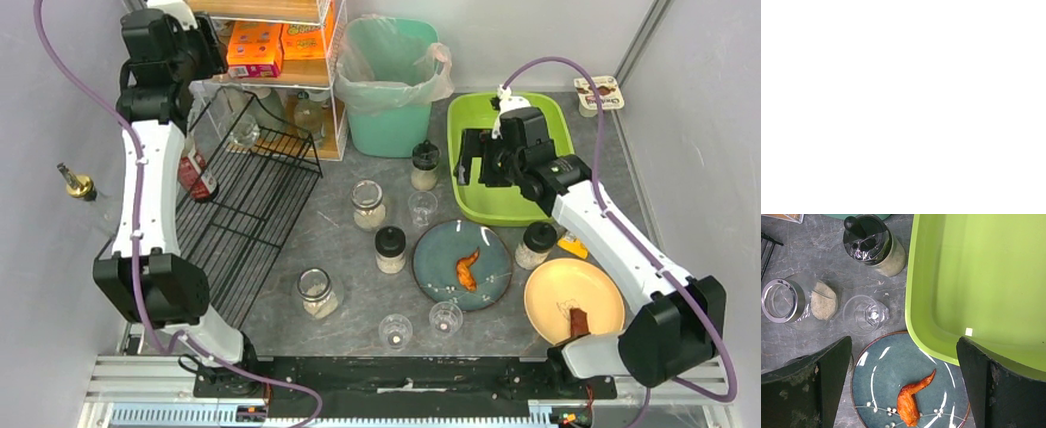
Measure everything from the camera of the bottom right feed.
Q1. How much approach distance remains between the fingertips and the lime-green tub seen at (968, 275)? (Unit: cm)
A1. 17.3 cm

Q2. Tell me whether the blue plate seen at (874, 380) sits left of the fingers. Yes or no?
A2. Yes

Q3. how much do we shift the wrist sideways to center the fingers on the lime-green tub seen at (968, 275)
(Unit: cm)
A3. Right by 11.1 cm

